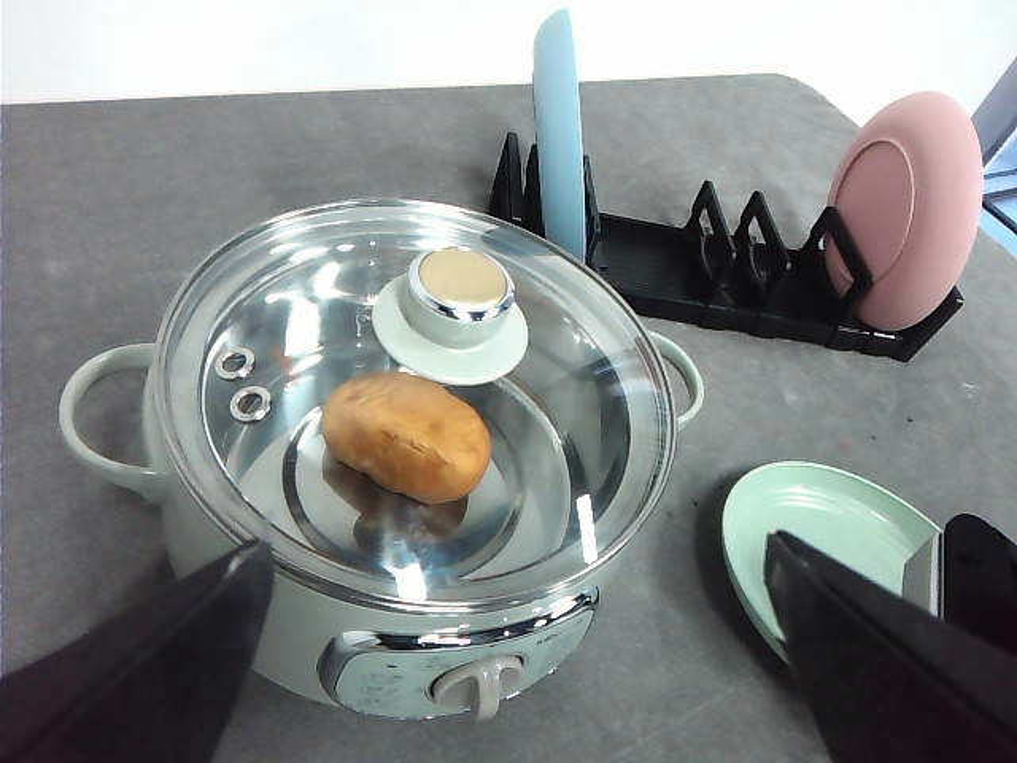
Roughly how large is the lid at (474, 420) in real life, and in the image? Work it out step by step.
Actual span ~ 23.8 cm
Endpoints: (159, 342), (668, 469)
Apparent span = sqrt((668 - 159)**2 + (469 - 342)**2) = 525 px
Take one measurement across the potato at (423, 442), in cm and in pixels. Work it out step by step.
Actual span ~ 9.1 cm
Endpoints: (336, 391), (481, 477)
Apparent span = sqrt((481 - 336)**2 + (477 - 391)**2) = 169 px
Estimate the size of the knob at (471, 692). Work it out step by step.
Actual span ~ 3.8 cm
Endpoints: (438, 704), (522, 675)
Apparent span = sqrt((522 - 438)**2 + (704 - 675)**2) = 89 px
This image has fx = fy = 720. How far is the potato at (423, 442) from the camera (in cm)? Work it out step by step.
Distance = focal length * actual span / apparent span = 720 * 9.1 / 169 = 38.8 cm
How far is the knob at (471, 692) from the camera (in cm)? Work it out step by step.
Distance = focal length * actual span / apparent span = 720 * 3.8 / 89 = 30.7 cm
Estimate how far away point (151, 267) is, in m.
0.526
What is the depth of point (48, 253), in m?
0.511
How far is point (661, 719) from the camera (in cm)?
40.7
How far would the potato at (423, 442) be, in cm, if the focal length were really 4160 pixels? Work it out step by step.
Distance = focal length * actual span / apparent span = 4160 * 9.1 / 169 = 224.0 cm
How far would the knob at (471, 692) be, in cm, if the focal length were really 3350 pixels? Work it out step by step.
Distance = focal length * actual span / apparent span = 3350 * 3.8 / 89 = 143.0 cm
